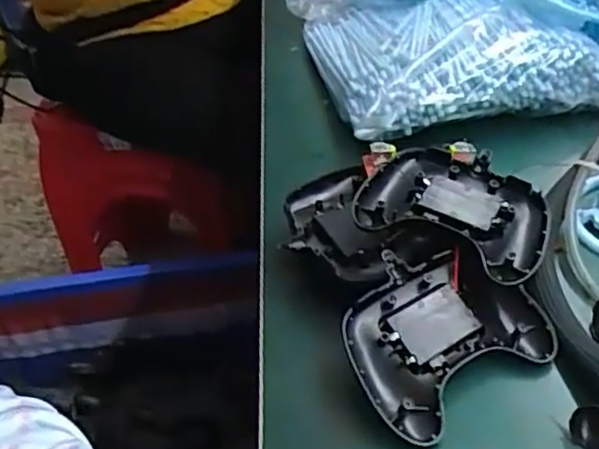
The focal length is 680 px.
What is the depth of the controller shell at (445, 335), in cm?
41.6
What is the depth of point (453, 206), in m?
0.45
